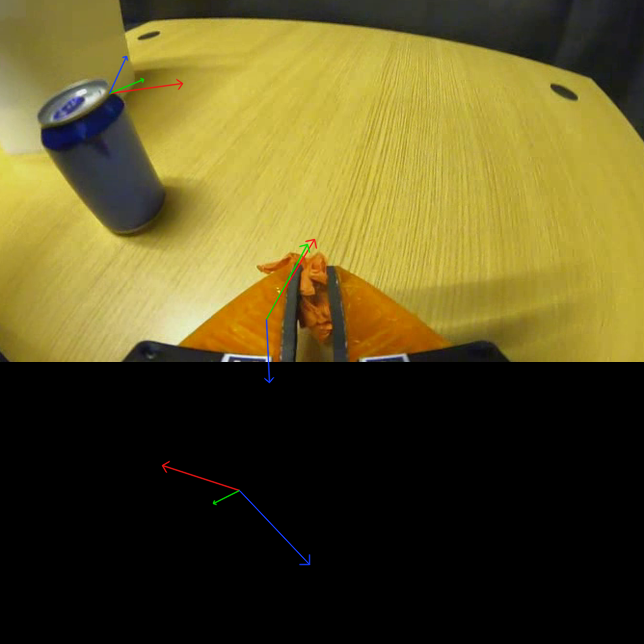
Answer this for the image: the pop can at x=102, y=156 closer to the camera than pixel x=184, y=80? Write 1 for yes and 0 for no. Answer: 1
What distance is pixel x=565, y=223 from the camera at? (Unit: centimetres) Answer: roughly 19.2 cm
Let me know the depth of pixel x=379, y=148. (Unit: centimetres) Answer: roughly 25.0 cm
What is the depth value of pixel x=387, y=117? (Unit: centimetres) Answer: roughly 28.4 cm
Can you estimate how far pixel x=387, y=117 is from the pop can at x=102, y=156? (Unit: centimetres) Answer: roughly 23.4 cm
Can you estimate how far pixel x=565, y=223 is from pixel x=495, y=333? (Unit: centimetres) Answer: roughly 12.1 cm
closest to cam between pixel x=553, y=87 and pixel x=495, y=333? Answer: pixel x=495, y=333
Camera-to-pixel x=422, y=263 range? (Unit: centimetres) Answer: roughly 17.4 cm
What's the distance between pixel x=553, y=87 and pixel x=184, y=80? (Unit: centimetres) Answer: roughly 51.9 cm
